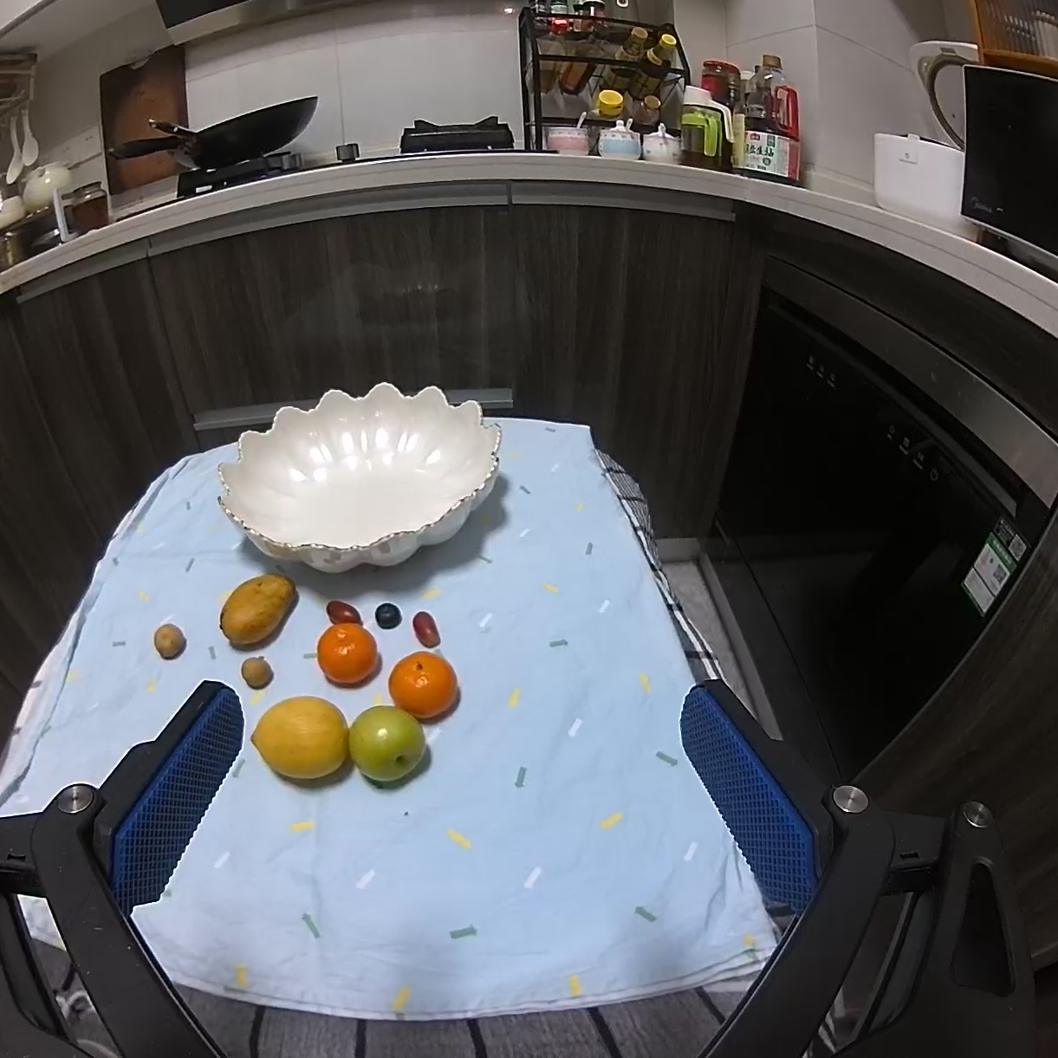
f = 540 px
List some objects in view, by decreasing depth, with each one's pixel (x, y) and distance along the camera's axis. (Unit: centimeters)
1. black wok: [234, 140]; 74.7 cm
2. white scalloped bowl: [346, 482]; 59.3 cm
3. small brown longan: [169, 640]; 39.5 cm
4. small brown longan: [256, 672]; 37.7 cm
5. orange tangerine: [347, 653]; 37.2 cm
6. orange tangerine: [423, 684]; 34.5 cm
7. green apple: [386, 743]; 30.2 cm
8. yellow lemon: [299, 737]; 29.9 cm

